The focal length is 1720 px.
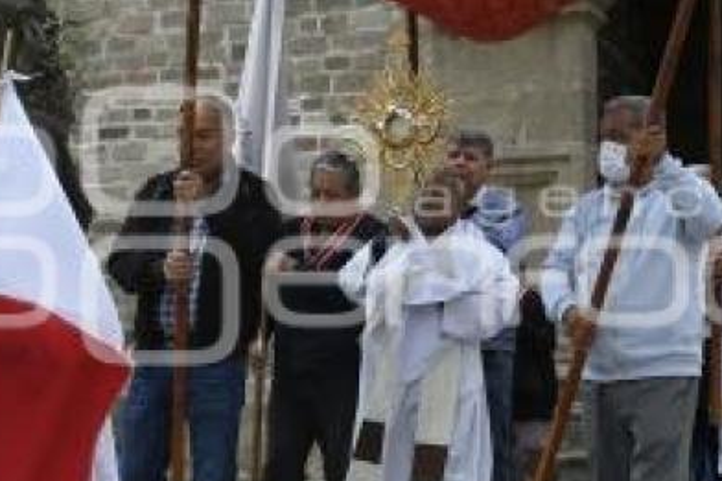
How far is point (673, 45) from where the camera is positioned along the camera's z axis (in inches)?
213

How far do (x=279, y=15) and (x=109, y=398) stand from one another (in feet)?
12.6

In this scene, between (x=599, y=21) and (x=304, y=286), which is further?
(x=599, y=21)

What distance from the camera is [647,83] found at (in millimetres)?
13133

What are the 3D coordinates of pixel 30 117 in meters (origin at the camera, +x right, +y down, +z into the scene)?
(-0.89, -0.33, 4.72)

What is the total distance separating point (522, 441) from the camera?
8097 mm

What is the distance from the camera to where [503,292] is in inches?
240

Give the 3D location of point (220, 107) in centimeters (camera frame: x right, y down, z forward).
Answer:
(-49, -46, 601)

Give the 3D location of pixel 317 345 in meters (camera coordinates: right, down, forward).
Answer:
(-0.16, 0.38, 6.29)

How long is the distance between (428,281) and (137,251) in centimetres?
101

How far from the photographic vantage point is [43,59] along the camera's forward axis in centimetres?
740

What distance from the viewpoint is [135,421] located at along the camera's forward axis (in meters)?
5.82

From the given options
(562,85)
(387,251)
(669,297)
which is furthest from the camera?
(562,85)

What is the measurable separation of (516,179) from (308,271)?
15.9 feet

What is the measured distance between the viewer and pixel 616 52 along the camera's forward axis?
40.3 ft

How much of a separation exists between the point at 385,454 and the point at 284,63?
258 centimetres

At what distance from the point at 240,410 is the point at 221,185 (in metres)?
0.77

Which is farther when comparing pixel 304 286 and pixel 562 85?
pixel 562 85

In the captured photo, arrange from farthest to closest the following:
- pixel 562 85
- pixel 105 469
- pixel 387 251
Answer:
pixel 562 85
pixel 387 251
pixel 105 469

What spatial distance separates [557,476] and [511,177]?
2.32 m

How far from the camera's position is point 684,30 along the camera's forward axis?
543 centimetres

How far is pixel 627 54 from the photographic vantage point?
12668mm
